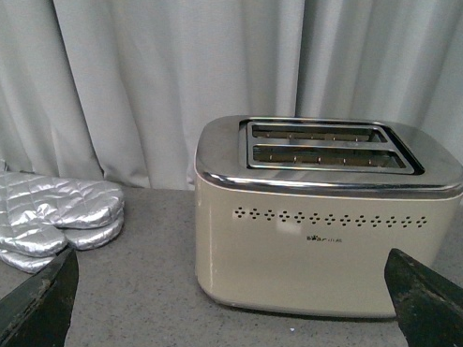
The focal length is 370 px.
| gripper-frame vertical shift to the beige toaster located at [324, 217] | down by 12.8 centimetres |
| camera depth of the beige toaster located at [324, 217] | 32.9 centimetres |
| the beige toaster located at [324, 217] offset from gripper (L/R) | right by 10.7 centimetres |
